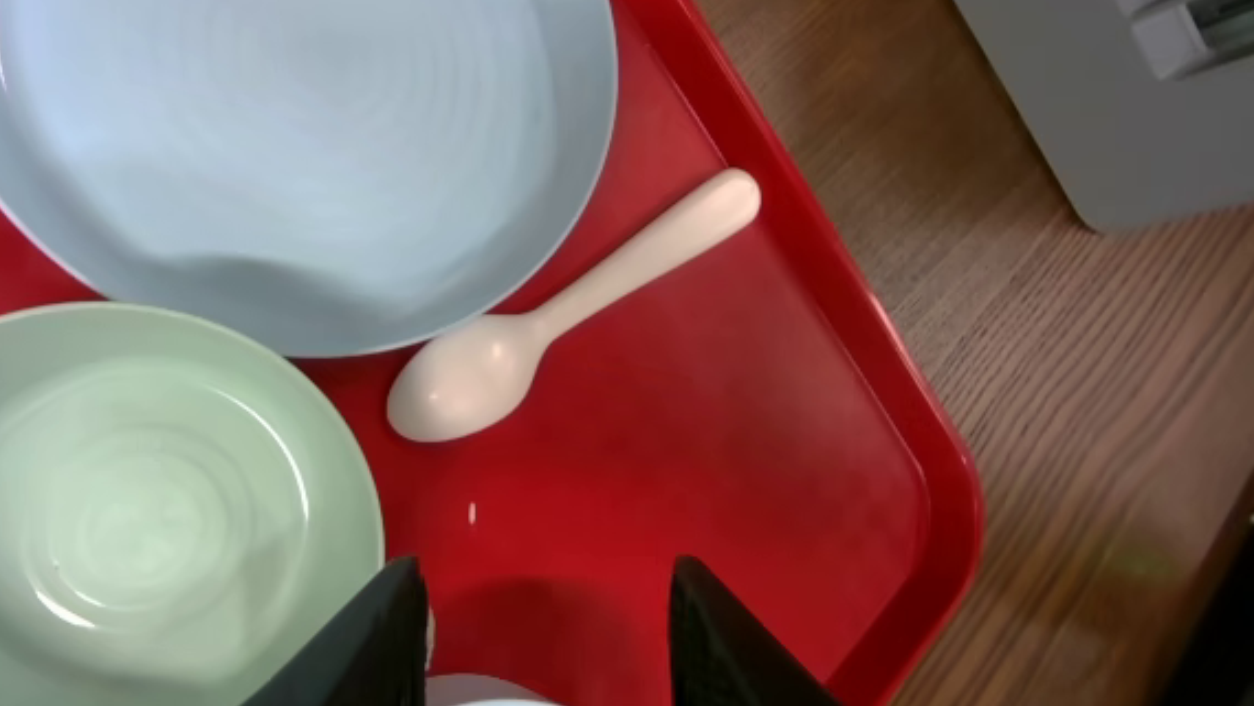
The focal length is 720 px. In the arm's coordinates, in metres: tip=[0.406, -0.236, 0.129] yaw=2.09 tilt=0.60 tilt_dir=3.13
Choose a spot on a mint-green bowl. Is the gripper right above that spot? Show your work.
Mint-green bowl: at (93, 515)
Where the gripper would land: (404, 466)
Offset right in the picture ≈ -0.083 m
Offset up in the picture ≈ -0.011 m
Picture right, in the arm's axes = (cos(yaw), sin(yaw)) = (cos(2.09), sin(2.09)) = (-0.496, 0.868)
Picture up, in the arm's axes = (-sin(yaw), cos(yaw)) = (-0.868, -0.496)
Move = offset right * picture right + offset up * picture up = -0.083 * (-0.496, 0.868) + (-0.011) * (-0.868, -0.496) = (0.051, -0.067) m
Target = tip + move = (0.406, -0.236) + (0.051, -0.067) = (0.457, -0.303) m
Length of the move = sqrt(0.051^2 + (-0.067)^2) = 0.084 m
Lined up (within 0.02 m)? 0.084 >= 0.02, so no
